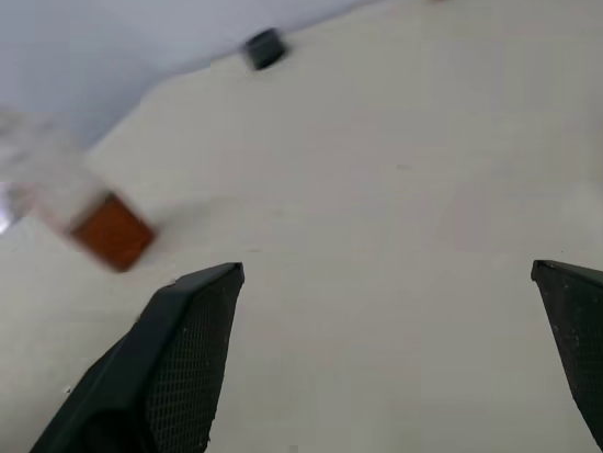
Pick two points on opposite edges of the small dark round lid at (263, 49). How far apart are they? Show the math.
Actual span ~ 5.1 cm
Edge pixels: (248, 58), (280, 41)
Span in the image = sqrt((280 - 248)**2 + (58 - 41)**2) = 36 px
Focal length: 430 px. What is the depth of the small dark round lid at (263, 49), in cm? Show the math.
Depth = focal length * actual span / span in the image = 430 * 5.1 / 36 = 60.9 cm
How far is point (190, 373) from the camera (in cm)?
6.9
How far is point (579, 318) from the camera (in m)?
0.083
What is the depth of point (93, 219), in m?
0.357
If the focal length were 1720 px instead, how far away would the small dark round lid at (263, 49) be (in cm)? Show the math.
Depth = focal length * actual span / span in the image = 1720 * 5.1 / 36 = 243.7 cm
